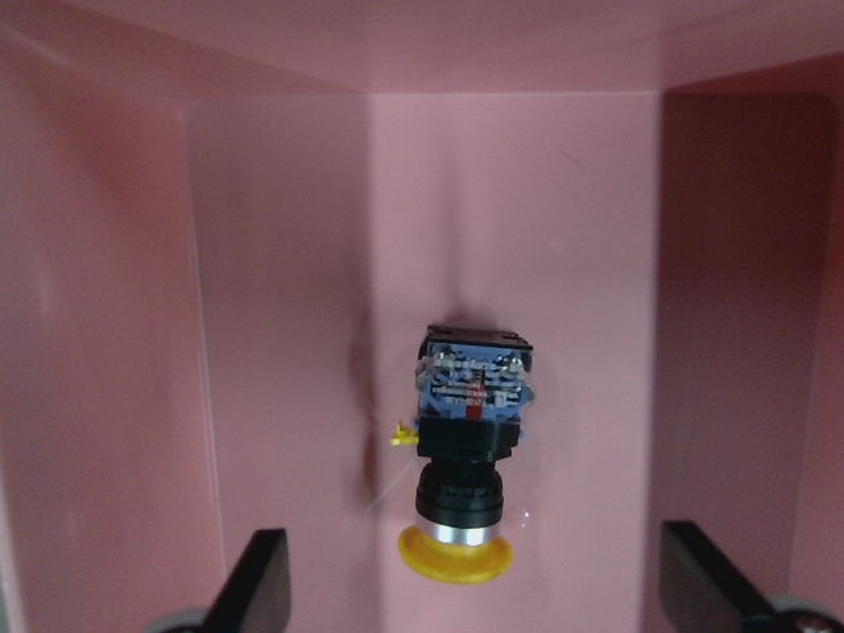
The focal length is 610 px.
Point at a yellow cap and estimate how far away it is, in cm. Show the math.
Pixel: (446, 563)
Edges: (400, 550), (510, 564)
Size in the image = √((510 − 400)² + (564 − 550)²) = 111 px
True size ≈ 3.6 cm
Distance from the camera = focal length × true size / size in the image = 610 × 3.6 / 111 = 19.8 cm
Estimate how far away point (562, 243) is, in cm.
20.8
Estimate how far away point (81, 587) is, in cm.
14.3
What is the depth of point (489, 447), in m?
0.189
